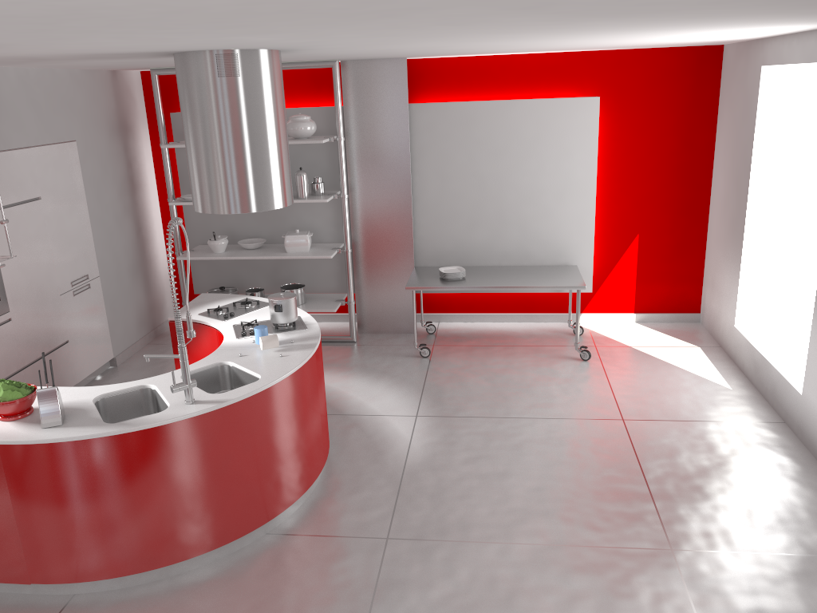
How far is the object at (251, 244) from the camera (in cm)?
681.2
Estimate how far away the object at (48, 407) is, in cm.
339.5
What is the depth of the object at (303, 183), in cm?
633.7
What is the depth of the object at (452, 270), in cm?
642.9
